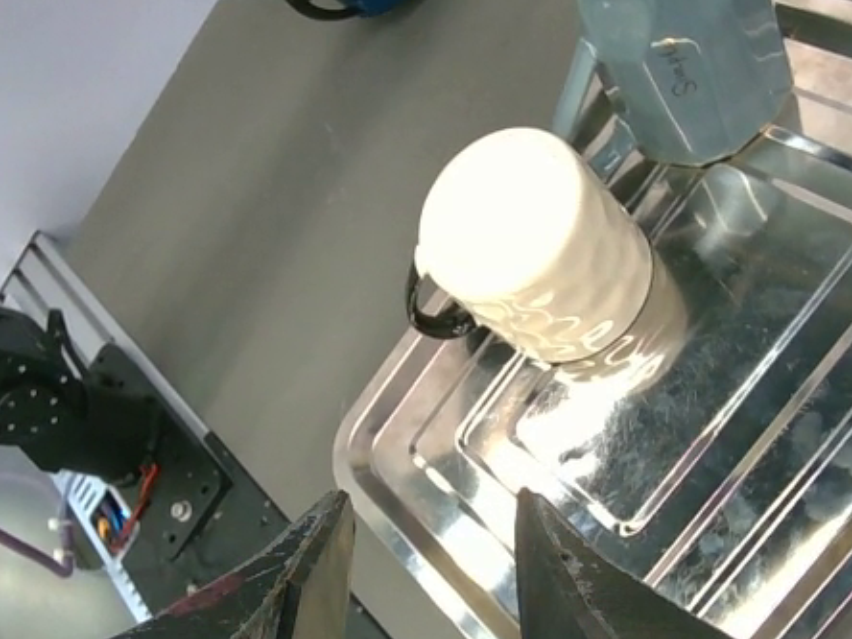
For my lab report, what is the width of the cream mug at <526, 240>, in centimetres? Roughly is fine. 11
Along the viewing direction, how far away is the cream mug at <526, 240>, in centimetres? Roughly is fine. 32
